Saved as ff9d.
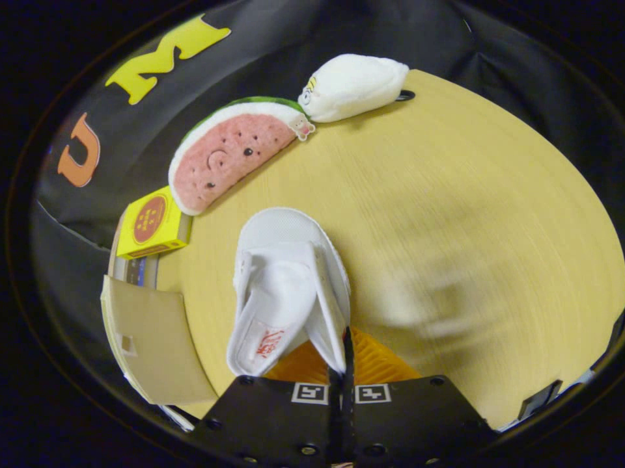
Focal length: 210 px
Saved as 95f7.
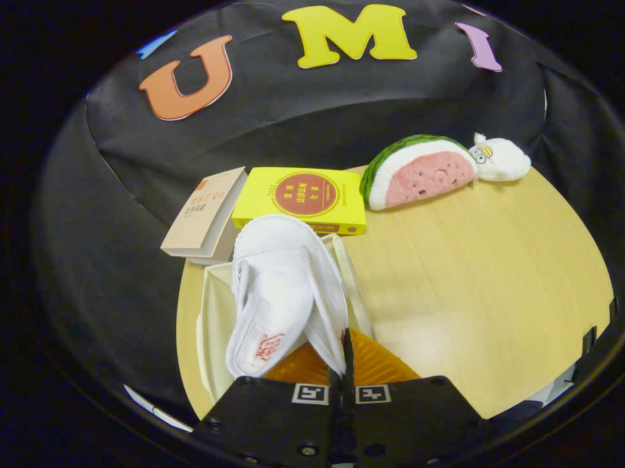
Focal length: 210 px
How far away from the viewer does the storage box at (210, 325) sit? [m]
0.217 m
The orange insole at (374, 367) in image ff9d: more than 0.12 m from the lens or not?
no
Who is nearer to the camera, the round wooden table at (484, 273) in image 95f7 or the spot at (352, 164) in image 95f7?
the round wooden table at (484, 273) in image 95f7
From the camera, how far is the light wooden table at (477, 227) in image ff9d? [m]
0.158 m
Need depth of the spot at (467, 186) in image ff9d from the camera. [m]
0.179 m
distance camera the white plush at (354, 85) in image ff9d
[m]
0.225 m
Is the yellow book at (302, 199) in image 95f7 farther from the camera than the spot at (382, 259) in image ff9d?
yes
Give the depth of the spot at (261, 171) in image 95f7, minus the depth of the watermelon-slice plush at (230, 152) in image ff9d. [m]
0.181 m
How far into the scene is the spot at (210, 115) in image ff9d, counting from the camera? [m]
0.271 m
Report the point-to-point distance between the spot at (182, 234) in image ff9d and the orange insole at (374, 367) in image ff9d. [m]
0.428 m
